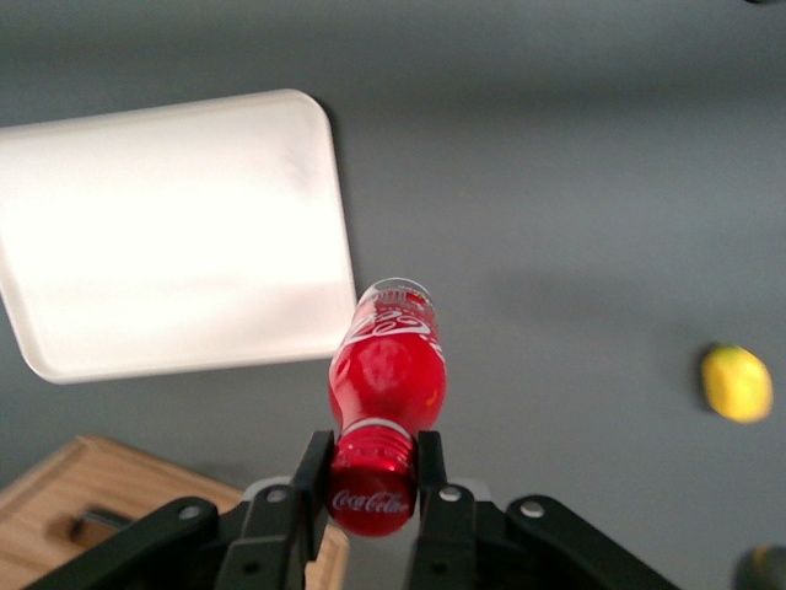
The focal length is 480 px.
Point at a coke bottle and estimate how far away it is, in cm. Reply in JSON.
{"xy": [383, 376], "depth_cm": 17.3}
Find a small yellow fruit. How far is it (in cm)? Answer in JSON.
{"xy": [737, 384], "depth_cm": 47.0}
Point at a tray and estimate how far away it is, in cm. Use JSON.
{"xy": [161, 234], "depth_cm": 48.9}
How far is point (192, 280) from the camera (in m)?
0.501
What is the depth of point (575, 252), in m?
0.483
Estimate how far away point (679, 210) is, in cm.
47.0
